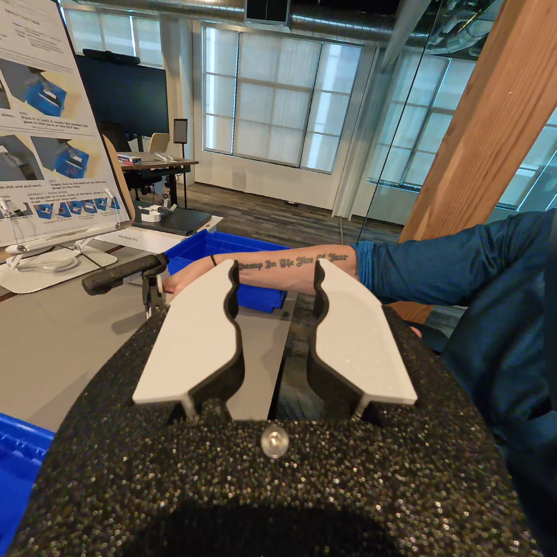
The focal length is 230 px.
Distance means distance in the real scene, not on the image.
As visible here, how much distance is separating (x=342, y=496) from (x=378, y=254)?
1.497 ft

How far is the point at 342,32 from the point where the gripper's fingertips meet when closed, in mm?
4964

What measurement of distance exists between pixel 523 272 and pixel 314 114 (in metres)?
5.273

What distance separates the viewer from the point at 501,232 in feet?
1.208

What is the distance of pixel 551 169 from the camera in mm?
3563

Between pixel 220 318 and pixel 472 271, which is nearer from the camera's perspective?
pixel 220 318

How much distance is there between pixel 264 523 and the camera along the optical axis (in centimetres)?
3.9

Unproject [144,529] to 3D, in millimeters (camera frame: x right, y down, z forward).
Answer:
(-22, 41, 38)

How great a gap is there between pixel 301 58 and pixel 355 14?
1.163 m

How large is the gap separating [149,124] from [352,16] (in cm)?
343.0

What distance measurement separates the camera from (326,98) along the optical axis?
436.6 cm

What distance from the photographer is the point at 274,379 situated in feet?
1.374

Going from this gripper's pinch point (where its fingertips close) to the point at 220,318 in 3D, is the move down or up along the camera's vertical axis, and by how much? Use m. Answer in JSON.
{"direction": "down", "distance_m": 0.024}

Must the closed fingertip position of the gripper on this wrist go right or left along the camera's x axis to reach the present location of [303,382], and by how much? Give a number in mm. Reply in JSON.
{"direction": "right", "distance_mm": 66}

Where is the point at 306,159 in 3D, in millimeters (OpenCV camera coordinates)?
(593, -2487, 4903)

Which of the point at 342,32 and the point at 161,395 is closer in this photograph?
the point at 161,395

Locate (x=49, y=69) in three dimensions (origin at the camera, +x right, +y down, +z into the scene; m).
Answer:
(-0.462, -0.421, 0.471)

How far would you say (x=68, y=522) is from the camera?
0.129ft

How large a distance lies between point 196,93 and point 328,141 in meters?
2.837

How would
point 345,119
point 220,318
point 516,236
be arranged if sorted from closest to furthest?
point 220,318 < point 516,236 < point 345,119

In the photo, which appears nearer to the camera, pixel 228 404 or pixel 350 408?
pixel 350 408

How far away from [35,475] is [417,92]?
5.775 m

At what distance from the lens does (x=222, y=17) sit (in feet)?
11.906

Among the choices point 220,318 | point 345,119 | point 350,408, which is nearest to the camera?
point 350,408

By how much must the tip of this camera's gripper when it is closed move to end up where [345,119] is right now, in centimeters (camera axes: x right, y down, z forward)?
(127.4, -298.4, 426.9)

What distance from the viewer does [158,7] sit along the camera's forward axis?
368.0 cm

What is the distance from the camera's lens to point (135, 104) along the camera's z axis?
3783 millimetres
